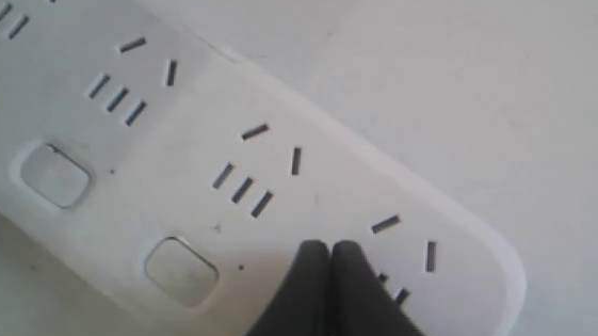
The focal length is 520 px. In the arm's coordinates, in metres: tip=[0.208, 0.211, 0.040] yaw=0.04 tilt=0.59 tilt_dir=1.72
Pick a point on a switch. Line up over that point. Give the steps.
Switch: pixel (180, 271)
Going straight down, the gripper lands at: (329, 306)
Gap right in the image ≈ -0.038 m
Gap up in the image ≈ 0.009 m
Image right, in the arm's axes = (cos(yaw), sin(yaw)) = (cos(0.04), sin(0.04)) = (0.999, 0.040)
Image up, in the arm's axes = (-sin(yaw), cos(yaw)) = (-0.040, 0.999)
Move = gap right * image right + gap up * image up = -0.038 * (0.999, 0.040) + 0.009 * (-0.040, 0.999) = (-0.038, 0.007) m
New position = tip + move = (0.208, 0.211) + (-0.038, 0.007) = (0.170, 0.218) m
Length of the move = sqrt((-0.038)^2 + 0.007^2) = 0.039 m
Lined up before moving (within 0.02 m)? 0.039 >= 0.02, so no
